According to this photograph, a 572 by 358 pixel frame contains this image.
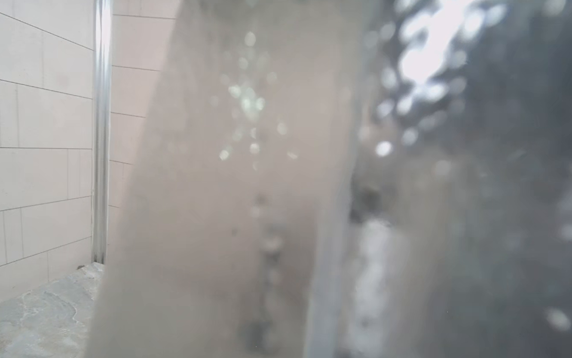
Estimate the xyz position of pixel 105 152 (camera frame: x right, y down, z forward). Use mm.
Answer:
(-513, -68, 781)

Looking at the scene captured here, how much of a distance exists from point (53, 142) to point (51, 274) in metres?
0.320

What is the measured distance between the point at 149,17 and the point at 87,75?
0.697ft

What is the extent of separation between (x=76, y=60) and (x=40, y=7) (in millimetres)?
113

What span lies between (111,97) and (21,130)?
0.233m

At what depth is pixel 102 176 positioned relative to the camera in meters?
0.784

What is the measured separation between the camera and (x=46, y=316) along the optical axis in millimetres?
542

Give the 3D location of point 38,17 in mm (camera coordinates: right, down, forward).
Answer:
(-536, -325, 606)

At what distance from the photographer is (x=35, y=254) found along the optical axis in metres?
0.644

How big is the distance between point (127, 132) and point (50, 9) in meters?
0.289

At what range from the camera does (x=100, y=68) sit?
29.58 inches

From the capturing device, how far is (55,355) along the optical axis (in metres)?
0.460

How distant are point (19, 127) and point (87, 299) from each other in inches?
15.29

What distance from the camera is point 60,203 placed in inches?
27.37

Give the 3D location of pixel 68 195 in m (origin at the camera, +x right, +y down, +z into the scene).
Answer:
(-0.579, 0.042, 0.717)

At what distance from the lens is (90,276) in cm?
71.3

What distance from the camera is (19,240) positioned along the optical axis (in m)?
0.606

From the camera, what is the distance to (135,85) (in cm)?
76.0
